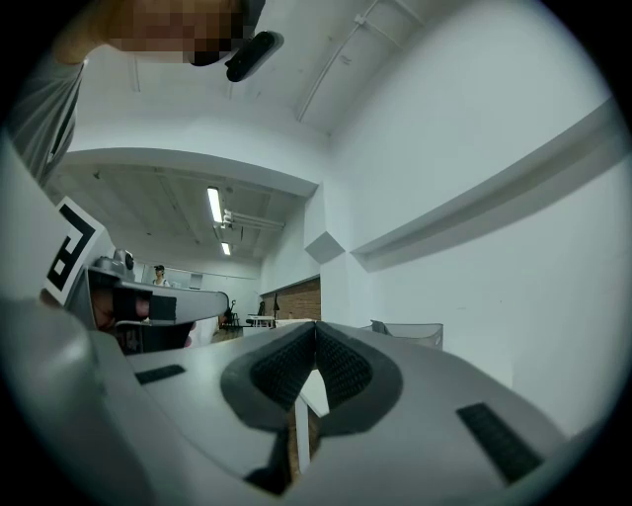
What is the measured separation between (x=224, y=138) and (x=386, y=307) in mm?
1766

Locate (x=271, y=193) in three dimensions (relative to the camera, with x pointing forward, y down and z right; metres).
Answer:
(2.695, -1.089, -0.851)

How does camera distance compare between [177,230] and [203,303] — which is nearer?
[203,303]

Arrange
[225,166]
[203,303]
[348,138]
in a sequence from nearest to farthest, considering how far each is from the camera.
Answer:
[203,303]
[225,166]
[348,138]

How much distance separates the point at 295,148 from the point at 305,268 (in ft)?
4.358

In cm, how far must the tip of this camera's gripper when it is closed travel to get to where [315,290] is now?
174.8

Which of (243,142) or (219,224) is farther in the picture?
(219,224)

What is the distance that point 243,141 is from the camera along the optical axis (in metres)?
1.039

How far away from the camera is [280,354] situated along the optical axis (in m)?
0.067

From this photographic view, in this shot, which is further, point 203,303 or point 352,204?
point 352,204

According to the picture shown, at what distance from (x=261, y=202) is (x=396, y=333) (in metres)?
3.292

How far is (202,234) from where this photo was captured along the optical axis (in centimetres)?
435.6

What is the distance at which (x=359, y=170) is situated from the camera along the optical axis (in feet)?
3.432

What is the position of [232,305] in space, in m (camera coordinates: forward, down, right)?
(4.909, 2.055, -3.056)

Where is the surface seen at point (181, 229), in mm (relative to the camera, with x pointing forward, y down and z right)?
(3963, -677, -4469)

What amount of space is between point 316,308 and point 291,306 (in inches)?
35.66

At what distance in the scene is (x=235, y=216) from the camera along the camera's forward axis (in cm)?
288.4

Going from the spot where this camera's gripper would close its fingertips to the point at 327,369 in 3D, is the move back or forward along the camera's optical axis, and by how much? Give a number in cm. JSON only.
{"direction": "back", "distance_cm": 2.4}

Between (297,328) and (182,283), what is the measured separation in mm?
6766

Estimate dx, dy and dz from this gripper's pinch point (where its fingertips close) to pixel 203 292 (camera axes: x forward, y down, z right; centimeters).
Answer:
(1.2, -1.4, -9.8)

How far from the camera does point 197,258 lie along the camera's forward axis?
4.864 metres

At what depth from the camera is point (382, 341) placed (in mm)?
70

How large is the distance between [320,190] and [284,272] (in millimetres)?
1798

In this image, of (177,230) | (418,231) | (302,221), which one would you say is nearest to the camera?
(418,231)

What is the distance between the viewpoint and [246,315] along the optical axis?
503.6 cm

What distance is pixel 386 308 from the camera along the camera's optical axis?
0.848 metres

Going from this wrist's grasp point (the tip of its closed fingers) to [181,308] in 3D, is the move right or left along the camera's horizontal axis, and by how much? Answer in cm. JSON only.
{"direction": "left", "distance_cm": 10.4}
